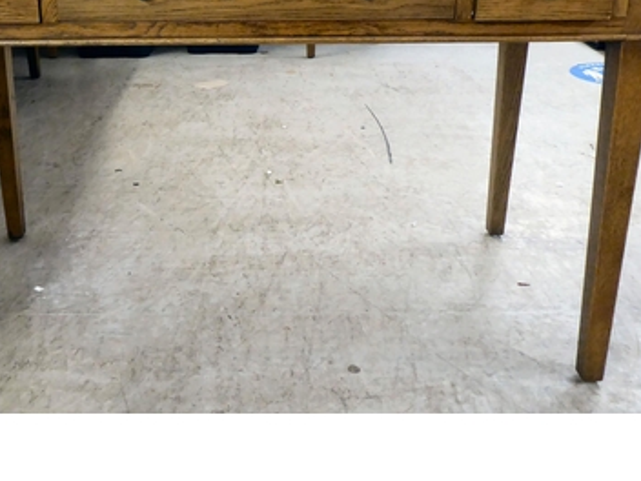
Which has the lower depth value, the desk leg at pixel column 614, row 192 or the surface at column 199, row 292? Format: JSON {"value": "desk leg at pixel column 614, row 192"}
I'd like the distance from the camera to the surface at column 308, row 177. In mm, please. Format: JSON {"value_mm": 3202}
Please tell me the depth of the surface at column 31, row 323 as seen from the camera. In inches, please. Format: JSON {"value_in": 98.7}
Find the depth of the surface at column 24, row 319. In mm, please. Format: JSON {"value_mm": 2520}
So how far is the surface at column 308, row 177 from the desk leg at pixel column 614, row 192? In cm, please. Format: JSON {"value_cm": 111.5}
